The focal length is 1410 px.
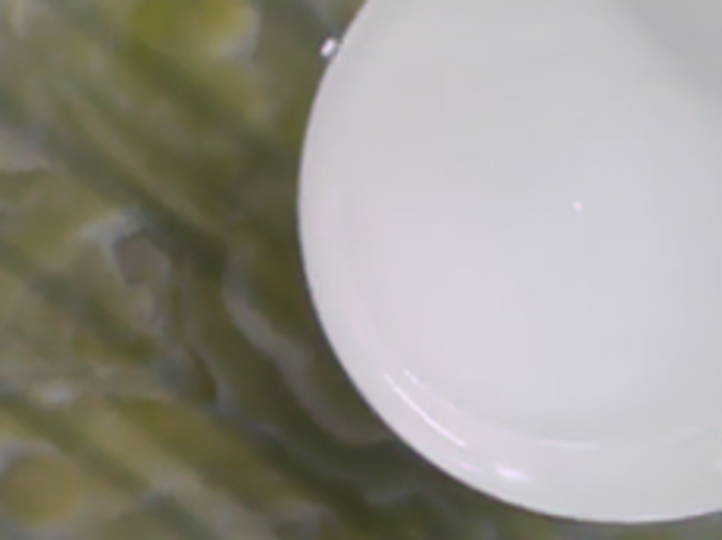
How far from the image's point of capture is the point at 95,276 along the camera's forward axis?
468 mm

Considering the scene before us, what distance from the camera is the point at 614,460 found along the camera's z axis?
435 millimetres

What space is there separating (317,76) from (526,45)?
67 millimetres

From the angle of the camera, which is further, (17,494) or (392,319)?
(17,494)

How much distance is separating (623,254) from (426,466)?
96 millimetres

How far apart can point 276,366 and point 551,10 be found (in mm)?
142

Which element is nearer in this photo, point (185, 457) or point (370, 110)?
point (370, 110)

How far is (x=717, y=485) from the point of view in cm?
42.0

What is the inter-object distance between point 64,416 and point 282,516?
0.08 meters

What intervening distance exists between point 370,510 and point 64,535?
0.11 m

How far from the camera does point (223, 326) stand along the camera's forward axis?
475 millimetres

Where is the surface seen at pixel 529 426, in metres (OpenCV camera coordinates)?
(0.051, 0.048, 0.444)

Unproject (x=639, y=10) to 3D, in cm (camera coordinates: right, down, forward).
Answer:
(8.2, -7.8, 45.2)

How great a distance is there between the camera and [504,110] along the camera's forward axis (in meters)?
0.45

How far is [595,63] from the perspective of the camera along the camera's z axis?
1.495 feet

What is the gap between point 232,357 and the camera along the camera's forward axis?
0.48m

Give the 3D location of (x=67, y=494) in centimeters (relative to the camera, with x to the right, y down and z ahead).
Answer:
(-10.1, 7.8, 47.6)

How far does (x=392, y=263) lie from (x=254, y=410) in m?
0.08

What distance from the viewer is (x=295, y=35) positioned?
0.47 m

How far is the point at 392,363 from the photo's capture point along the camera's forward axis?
42.9 centimetres
